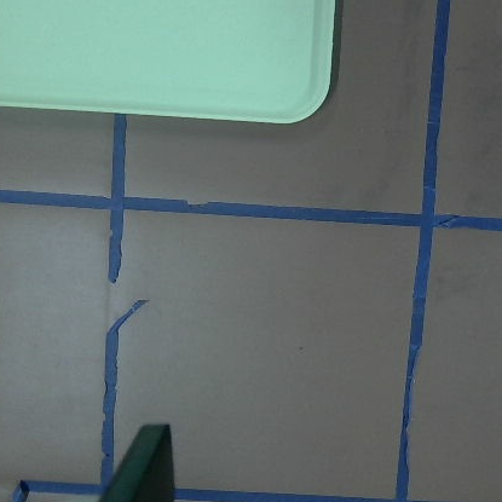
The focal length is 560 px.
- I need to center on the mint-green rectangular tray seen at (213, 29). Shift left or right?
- Left, as far as I can tell.
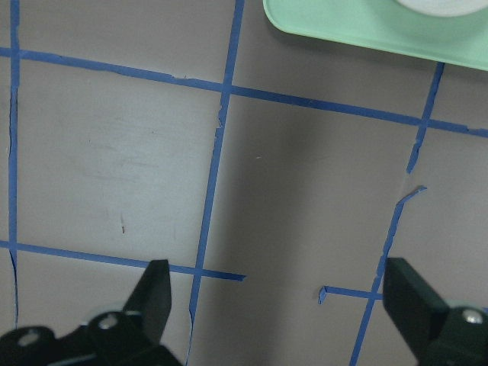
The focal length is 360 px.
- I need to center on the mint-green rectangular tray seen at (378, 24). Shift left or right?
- Right, as far as I can tell.
